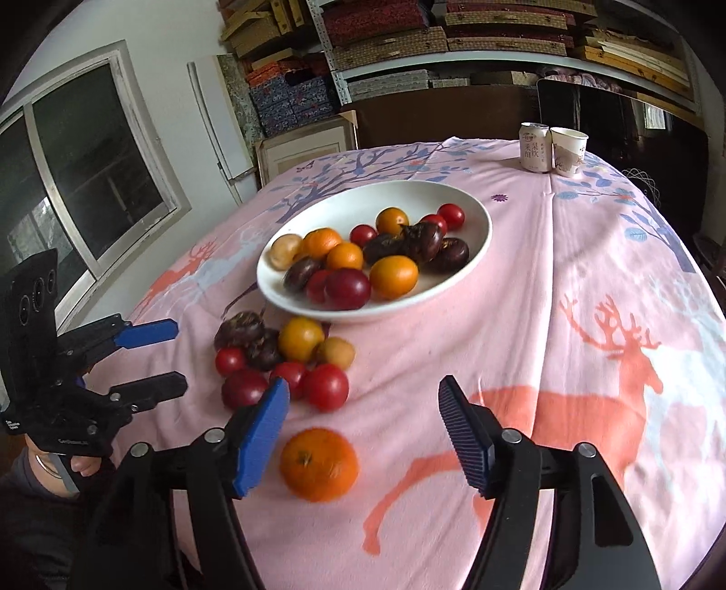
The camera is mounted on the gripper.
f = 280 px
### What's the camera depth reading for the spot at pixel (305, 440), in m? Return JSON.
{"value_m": 0.140}

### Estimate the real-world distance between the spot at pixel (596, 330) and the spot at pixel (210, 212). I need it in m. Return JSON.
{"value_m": 1.631}

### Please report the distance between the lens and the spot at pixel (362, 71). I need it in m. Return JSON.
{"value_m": 0.970}

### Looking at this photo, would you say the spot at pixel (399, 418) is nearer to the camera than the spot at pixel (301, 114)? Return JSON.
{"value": true}

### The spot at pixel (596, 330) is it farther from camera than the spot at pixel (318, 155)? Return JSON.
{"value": false}

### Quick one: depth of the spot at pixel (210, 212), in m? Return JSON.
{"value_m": 1.301}

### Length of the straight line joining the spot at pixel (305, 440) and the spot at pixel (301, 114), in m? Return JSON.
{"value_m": 1.690}

